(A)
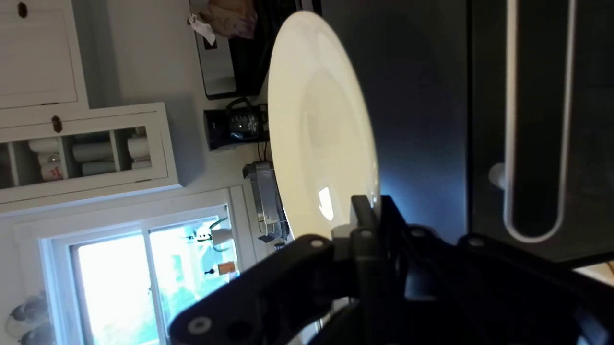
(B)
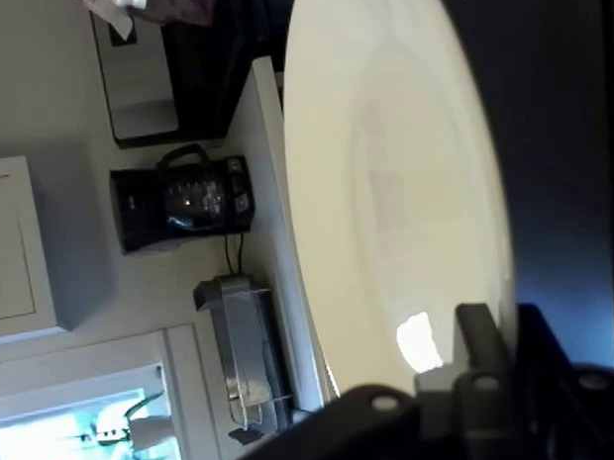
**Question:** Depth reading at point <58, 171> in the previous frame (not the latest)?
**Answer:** 1.62 meters

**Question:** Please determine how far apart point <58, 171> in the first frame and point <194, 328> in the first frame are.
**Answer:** 1.91 meters

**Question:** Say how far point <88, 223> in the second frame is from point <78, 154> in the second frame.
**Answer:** 0.18 meters

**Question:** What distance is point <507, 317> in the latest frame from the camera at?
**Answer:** 0.15 meters

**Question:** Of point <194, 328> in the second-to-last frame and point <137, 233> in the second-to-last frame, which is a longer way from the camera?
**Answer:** point <137, 233> in the second-to-last frame

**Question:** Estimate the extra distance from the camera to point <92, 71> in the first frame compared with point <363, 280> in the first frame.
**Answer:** 1.61 meters

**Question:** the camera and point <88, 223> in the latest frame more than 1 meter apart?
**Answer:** yes

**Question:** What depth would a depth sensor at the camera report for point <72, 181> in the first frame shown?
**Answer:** 1.55 meters

